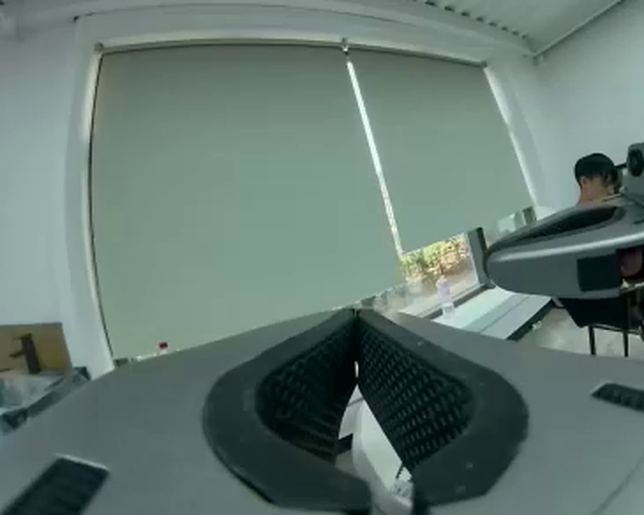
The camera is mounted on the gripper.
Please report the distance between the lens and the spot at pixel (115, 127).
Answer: approximately 1414 mm
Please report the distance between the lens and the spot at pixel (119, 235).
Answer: approximately 1483 mm
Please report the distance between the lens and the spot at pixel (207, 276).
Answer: approximately 1646 mm
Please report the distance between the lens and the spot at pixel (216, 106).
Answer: approximately 1592 mm
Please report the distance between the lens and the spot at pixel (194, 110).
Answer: approximately 1553 mm
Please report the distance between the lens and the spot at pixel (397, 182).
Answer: approximately 2003 mm
